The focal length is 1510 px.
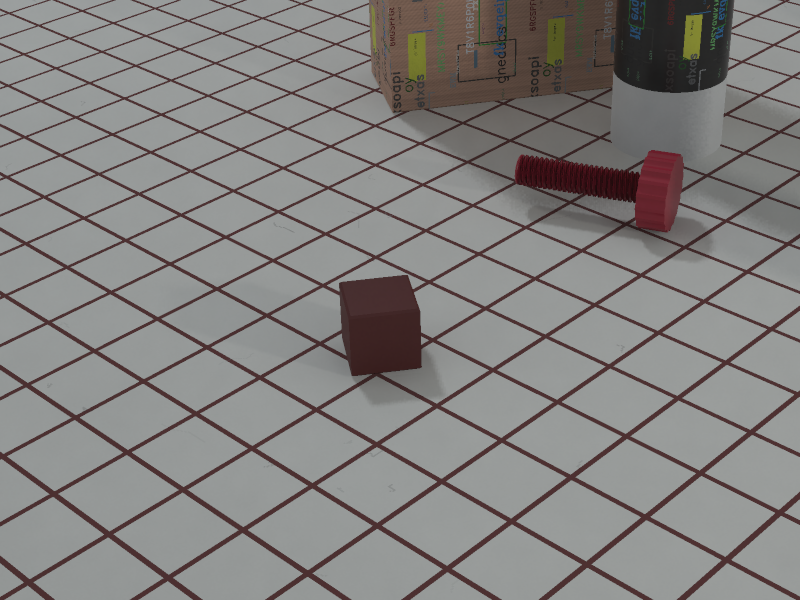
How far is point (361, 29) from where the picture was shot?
974 millimetres

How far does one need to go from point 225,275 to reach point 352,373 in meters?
0.108

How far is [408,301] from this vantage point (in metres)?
0.630

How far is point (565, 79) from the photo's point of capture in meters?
0.874

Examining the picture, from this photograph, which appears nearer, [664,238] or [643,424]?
[643,424]

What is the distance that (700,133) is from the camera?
794 mm

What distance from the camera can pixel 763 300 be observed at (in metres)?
0.679

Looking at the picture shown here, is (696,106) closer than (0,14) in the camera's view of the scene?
Yes

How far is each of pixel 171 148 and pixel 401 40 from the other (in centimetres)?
14.1

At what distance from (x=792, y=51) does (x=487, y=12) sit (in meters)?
0.208

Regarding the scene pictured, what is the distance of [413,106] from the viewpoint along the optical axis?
2.828ft

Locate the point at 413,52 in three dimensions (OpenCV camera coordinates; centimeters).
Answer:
(0.8, -13.9, 84.5)

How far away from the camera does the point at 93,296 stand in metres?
0.699

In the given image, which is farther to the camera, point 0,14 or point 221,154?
point 0,14

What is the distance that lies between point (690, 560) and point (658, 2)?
12.97 inches

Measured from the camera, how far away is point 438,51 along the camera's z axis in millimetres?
848

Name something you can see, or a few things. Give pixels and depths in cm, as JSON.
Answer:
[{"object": "cube", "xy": [380, 325], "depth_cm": 62.5}]

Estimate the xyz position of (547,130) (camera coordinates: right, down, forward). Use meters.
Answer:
(0.082, -0.094, 0.837)
